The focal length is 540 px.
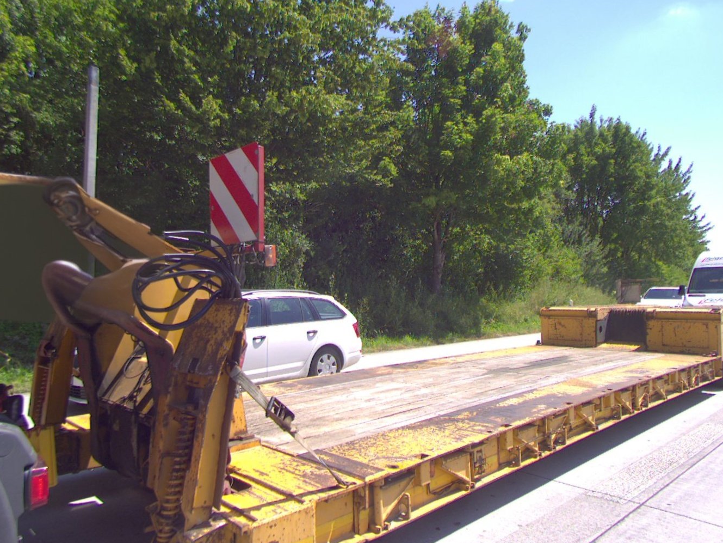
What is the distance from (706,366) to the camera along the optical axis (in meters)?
7.38

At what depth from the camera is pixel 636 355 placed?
7.66 m

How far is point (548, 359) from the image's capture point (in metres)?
7.38

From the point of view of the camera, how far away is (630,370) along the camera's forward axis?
249 inches

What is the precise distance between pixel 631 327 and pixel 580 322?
0.82 m

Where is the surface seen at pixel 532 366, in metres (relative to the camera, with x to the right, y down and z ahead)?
(2.04, 1.11, 6.69)

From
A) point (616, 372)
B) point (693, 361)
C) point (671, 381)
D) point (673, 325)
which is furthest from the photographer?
point (673, 325)

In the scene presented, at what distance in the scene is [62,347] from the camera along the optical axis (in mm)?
3661

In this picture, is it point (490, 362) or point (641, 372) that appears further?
point (490, 362)

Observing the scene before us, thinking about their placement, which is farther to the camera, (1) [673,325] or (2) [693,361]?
(1) [673,325]

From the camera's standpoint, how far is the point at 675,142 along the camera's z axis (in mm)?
41838

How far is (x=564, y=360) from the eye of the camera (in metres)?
7.09

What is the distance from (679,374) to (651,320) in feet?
7.84

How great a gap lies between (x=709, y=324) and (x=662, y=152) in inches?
1509

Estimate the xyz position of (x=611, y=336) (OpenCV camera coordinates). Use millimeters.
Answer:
(4308, 1095, 9737)

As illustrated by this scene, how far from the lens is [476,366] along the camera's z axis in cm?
660

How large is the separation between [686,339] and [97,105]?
8.95 meters

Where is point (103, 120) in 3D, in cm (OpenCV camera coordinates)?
(-115, -65, 233)

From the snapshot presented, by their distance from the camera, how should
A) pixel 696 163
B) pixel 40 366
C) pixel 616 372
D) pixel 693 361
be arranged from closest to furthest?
pixel 40 366, pixel 616 372, pixel 693 361, pixel 696 163

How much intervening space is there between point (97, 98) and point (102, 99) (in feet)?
0.07

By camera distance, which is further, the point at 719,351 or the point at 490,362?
the point at 719,351

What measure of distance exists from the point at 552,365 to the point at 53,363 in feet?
17.7

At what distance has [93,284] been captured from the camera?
6.85 feet
